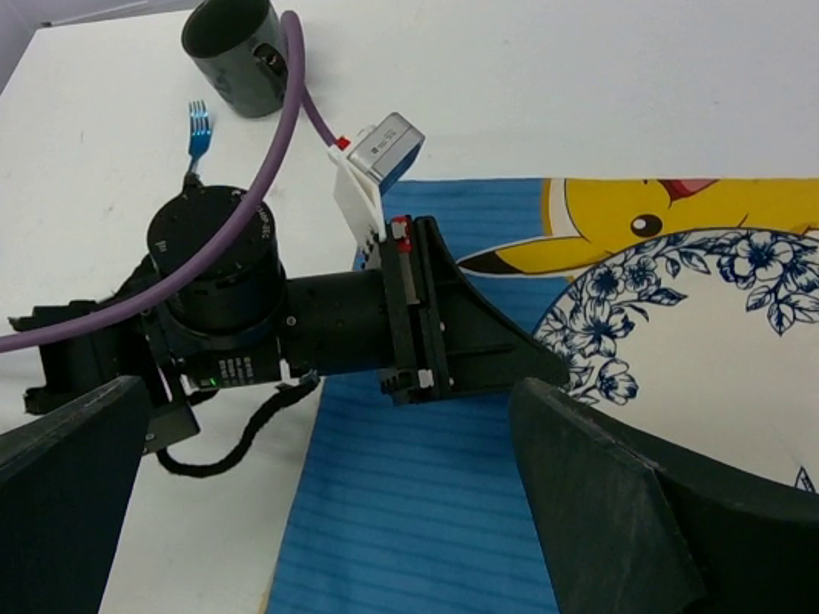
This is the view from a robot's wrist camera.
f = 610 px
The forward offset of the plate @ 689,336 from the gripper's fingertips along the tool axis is 14.5 centimetres.
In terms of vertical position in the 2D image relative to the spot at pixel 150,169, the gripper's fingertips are further down.
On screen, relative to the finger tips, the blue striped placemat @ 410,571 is lower.
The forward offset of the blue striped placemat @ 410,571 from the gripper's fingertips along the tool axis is 3.7 centimetres.
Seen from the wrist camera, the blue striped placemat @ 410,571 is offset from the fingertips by 5.2 centimetres to the right.
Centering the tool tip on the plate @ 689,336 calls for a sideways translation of 22.2 centimetres to the right.
